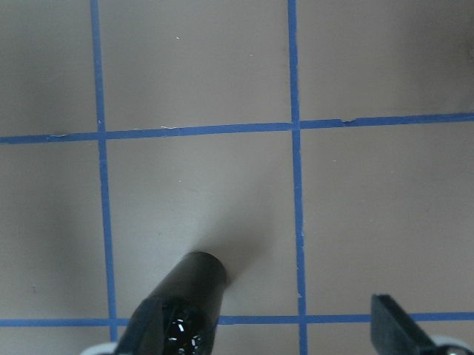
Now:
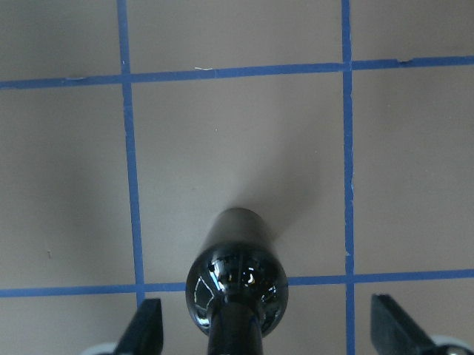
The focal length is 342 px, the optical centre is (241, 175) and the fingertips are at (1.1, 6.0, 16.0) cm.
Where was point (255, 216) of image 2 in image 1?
[214, 259]
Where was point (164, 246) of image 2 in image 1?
[134, 285]
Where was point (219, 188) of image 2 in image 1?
[182, 234]
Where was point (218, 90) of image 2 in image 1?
[181, 146]
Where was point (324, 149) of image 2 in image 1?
[276, 200]
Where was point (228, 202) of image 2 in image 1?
[190, 246]
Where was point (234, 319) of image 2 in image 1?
out of view
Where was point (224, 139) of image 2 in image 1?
[186, 189]
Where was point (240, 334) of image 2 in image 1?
out of view
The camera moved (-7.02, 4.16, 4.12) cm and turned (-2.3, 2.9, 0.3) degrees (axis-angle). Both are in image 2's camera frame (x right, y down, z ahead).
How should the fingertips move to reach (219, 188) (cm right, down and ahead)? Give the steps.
In image 1: (182, 234)
Lens distortion: small
Without the rotation = (182, 234) rotated by (2.3, -2.9, -0.3) degrees = (165, 221)
Shift in x = 165 - 219 = -54 px
Pixels from centre = 165 - 241 = -76 px
Depth = (focal length × move right - pixels from centre × move ahead) / shift = (342 × (-7.02) - (-76) × 4.12) / (-54) = (-2400.84 - (-313.12)) / (-54) = -2087.72 / (-54) = 38.7 cm
Right of the camera = (x - centre x) × depth / focal length = (219 - 241) × 38.7 / 342 = -2.5 cm
Down from the camera = (y - centre y) × depth / focal length = (188 - 175) × 38.7 / 342 = 1.5 cm
From the fingertips = (right, down, depth) - fingertips = (-2.5, 1.5, 38.7) - (1.1, 6.0, 16.0) = (-3.6, -4.5, 22.7) cm
Between the fingers? no
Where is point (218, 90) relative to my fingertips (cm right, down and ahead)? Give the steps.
In image 1: (181, 146)
Lens distortion: small
Without the rotation = (181, 146) rotated by (2.3, -2.9, -0.3) degrees = (162, 132)
Shift in x = 162 - 218 = -56 px
Pixels from centre = 162 - 241 = -79 px
Depth = (focal length × move right - pixels from centre × move ahead) / shift = (342 × (-7.02) - (-79) × 4.12) / (-56) = (-2400.84 - (-325.48)) / (-56) = -2075.36 / (-56) = 37.1 cm
Right of the camera = (x - centre x) × depth / focal length = (218 - 241) × 37.1 / 342 = -2.5 cm
Down from the camera = (y - centre y) × depth / focal length = (90 - 175) × 37.1 / 342 = -9.2 cm
From the fingertips = (right, down, depth) - fingertips = (-2.5, -9.2, 37.1) - (1.1, 6.0, 16.0) = (-3.6, -15.2, 21.1) cm
Between the fingers? no
